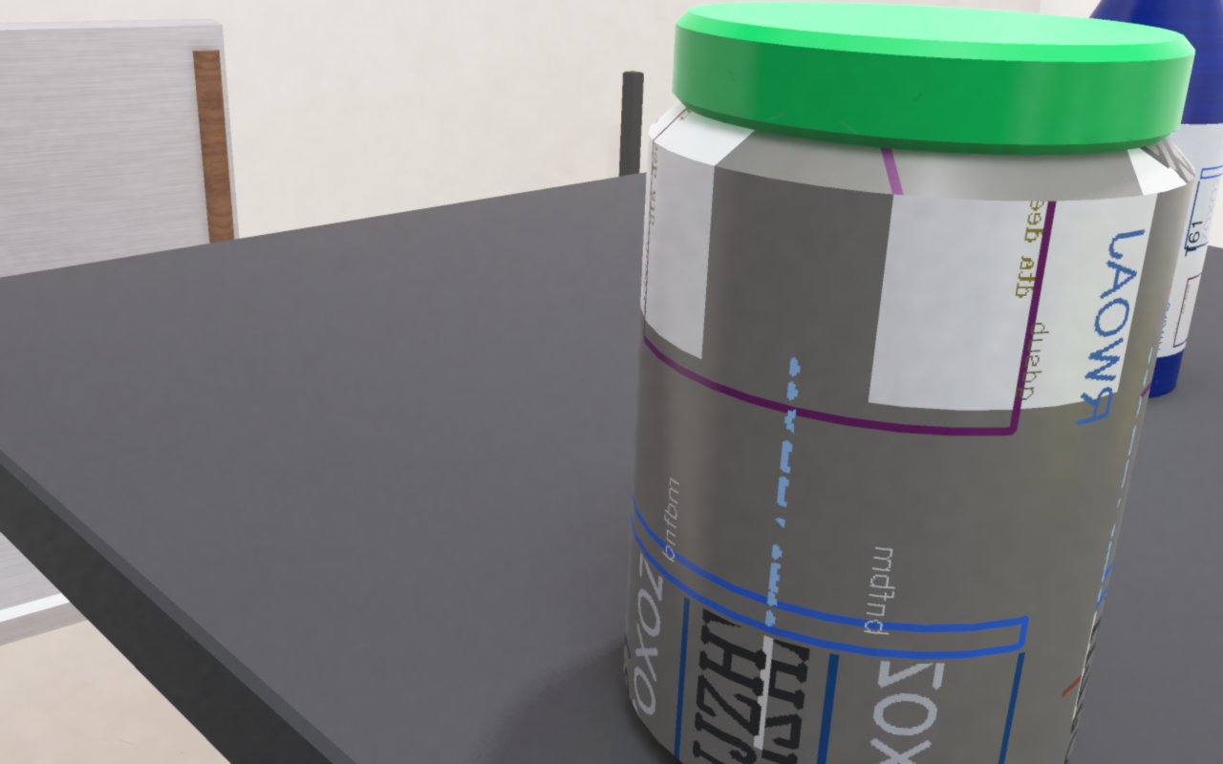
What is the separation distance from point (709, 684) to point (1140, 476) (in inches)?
7.95

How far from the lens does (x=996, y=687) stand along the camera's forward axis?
7.58 inches

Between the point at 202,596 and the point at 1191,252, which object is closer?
the point at 202,596

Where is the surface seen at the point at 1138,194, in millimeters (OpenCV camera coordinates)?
(74, -26, 168)

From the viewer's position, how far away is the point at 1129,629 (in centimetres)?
27.2

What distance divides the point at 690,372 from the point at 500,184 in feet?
9.31

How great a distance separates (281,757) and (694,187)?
14.3 cm

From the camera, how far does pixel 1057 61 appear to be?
0.522 feet

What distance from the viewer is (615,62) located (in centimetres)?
307.2

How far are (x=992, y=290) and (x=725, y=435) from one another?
0.05m

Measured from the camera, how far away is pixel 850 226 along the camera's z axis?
0.17 metres

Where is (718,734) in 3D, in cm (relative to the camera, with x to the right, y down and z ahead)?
(1.8, 6.1, 20.6)

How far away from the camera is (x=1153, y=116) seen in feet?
0.56

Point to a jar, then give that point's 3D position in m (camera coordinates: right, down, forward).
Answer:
(893, 374), at (0.040, -0.001, 0.172)

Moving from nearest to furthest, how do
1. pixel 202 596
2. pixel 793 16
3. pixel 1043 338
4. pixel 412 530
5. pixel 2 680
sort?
pixel 1043 338
pixel 793 16
pixel 202 596
pixel 412 530
pixel 2 680

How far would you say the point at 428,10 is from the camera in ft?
8.89

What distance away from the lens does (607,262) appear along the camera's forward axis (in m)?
0.55

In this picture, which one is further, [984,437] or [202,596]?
[202,596]
